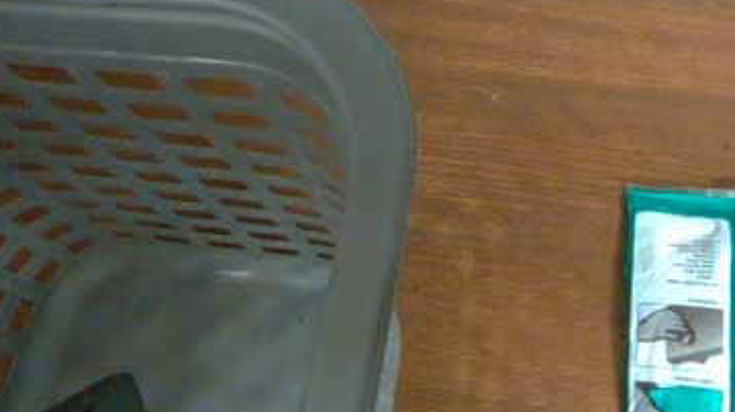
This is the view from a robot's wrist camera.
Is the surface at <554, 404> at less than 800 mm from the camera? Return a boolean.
true
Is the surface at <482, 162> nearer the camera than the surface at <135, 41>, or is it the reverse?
The surface at <135, 41> is in front.
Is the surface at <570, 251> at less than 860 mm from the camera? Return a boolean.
true
